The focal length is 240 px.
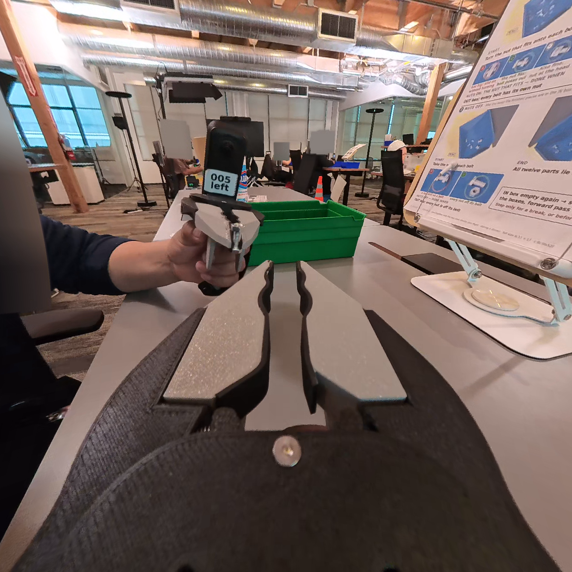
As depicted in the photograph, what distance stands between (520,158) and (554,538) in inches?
14.20

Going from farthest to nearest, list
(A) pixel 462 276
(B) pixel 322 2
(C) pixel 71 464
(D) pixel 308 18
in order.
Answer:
(B) pixel 322 2
(D) pixel 308 18
(A) pixel 462 276
(C) pixel 71 464

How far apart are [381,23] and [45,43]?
5530mm

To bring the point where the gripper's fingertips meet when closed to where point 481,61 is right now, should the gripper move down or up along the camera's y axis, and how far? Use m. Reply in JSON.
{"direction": "up", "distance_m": 0.315}

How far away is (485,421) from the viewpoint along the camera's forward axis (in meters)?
0.23

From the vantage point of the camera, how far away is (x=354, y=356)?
2.98 inches

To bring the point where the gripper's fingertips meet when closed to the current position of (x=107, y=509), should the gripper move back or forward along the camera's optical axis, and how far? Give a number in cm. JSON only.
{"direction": "back", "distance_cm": 11.1}

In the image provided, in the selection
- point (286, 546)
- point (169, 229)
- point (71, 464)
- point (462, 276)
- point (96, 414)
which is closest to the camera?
point (286, 546)

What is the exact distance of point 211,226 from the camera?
0.20 metres

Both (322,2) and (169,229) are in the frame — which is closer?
(169,229)

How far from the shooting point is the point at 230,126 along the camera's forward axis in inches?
10.85

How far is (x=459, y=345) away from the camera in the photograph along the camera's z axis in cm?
31.6

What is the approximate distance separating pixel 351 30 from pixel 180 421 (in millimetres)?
5632

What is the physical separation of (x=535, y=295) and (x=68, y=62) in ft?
22.68

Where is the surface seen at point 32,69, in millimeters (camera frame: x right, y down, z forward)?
(-3543, -3023, 3352)

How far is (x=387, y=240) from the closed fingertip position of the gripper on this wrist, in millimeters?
640

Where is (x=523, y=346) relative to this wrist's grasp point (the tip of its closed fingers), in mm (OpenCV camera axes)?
(307, 93, 157)

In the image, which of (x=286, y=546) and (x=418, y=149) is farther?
(x=418, y=149)

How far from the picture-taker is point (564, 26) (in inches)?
10.56

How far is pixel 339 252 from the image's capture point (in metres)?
0.57

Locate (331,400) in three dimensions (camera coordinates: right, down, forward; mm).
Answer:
(13, 33, 69)

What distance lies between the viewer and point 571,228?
23.8 cm

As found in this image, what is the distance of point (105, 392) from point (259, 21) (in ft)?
16.79

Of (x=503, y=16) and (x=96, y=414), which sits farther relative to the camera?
(x=503, y=16)

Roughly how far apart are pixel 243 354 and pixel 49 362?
69.71 inches

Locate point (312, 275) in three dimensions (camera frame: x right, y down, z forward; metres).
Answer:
(0.013, -0.005, 0.118)

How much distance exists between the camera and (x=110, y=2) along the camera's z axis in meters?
3.04
